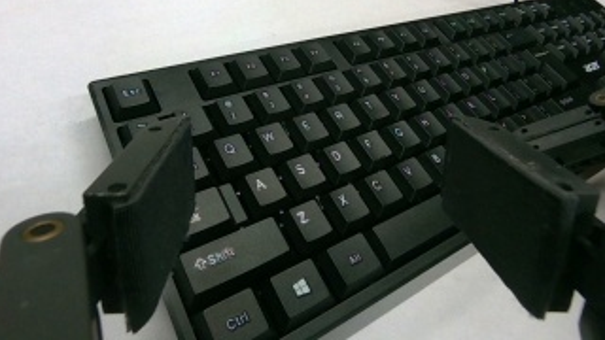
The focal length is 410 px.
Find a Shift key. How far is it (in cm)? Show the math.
Pixel: (239, 255)
Edge pixels: (179, 284), (283, 240)
Span in pixels = sqrt((283 - 179)^2 + (284 - 240)^2) = 113 px
True span ≈ 3.8 cm
Distance = focal length * true span / span in pixels = 410 * 3.8 / 113 = 13.8 cm
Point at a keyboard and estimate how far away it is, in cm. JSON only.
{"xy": [322, 114], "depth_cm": 19.3}
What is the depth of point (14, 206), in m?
0.151
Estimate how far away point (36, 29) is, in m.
0.210
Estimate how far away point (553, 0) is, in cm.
34.9
